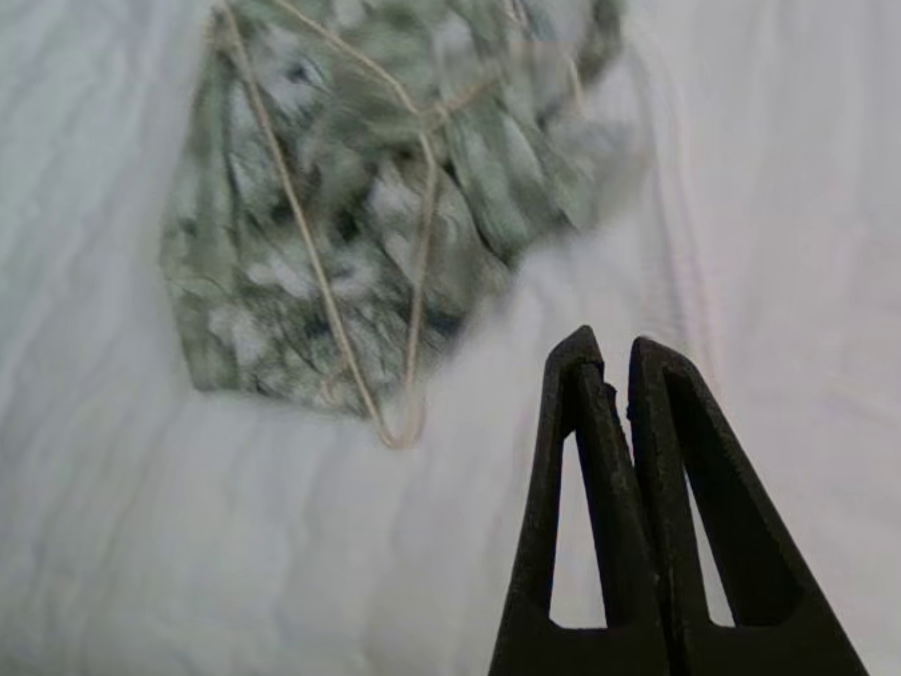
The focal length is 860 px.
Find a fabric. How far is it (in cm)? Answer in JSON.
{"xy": [481, 18], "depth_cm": 60.7}
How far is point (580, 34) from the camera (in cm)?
62.4
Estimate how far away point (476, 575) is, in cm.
53.2
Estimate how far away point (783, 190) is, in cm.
57.5
